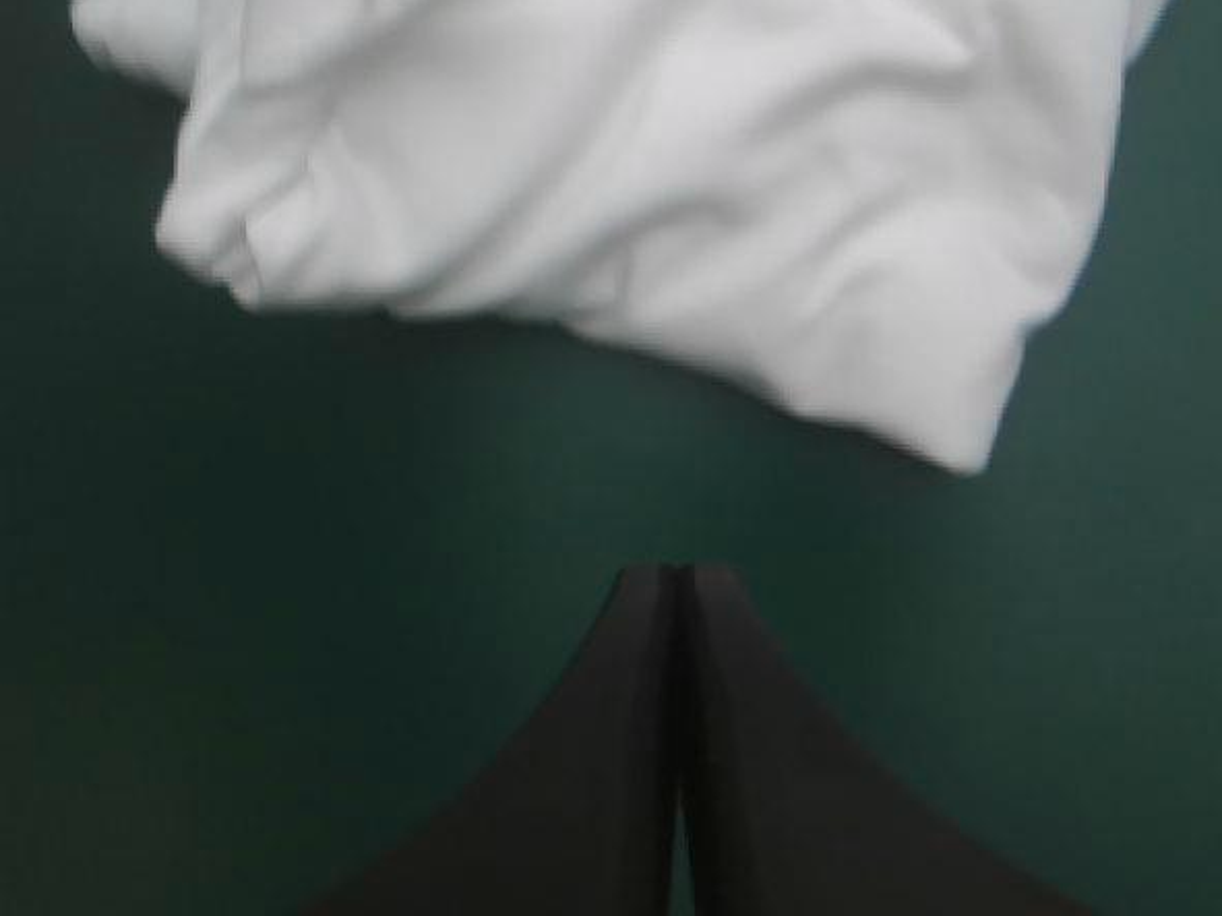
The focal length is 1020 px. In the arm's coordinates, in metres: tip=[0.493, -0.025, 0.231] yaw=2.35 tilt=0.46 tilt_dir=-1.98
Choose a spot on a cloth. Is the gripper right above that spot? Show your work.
Cloth: at (894, 149)
Going straight down, the gripper lands at: (765, 531)
Gap right in the image: about 0.033 m
Gap up in the image: about 0.097 m
Image right, in the arm's axes = (cos(yaw), sin(yaw)) = (cos(2.35), sin(2.35)) = (-0.703, 0.711)
Image up, in the arm's axes = (-sin(yaw), cos(yaw)) = (-0.711, -0.703)
Move = gap right * image right + gap up * image up = 0.033 * (-0.703, 0.711) + 0.097 * (-0.711, -0.703) = (-0.092, -0.045) m
Target = tip + move = (0.493, -0.025) + (-0.092, -0.045) = (0.401, -0.070) m
Length of the move = sqrt((-0.092)^2 + (-0.045)^2) = 0.102 m
Lined up (within 0.02 m)? 0.102 >= 0.02, so no
